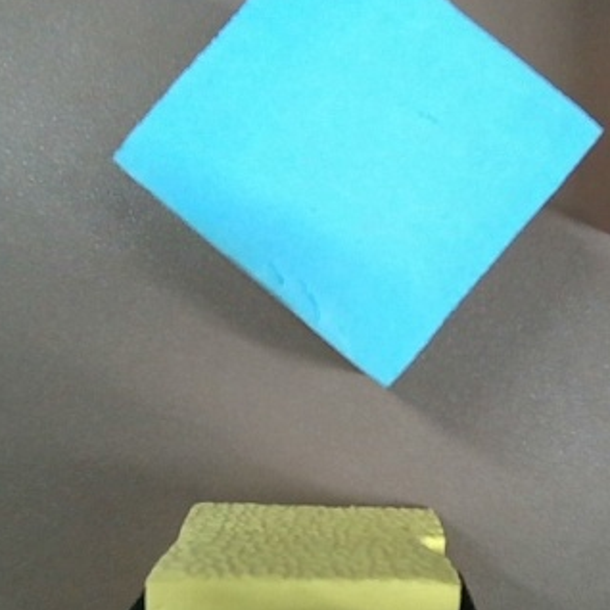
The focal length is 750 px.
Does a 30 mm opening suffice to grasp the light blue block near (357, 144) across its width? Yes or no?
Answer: No.
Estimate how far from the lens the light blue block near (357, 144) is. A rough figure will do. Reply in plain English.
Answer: Maybe 125 mm.
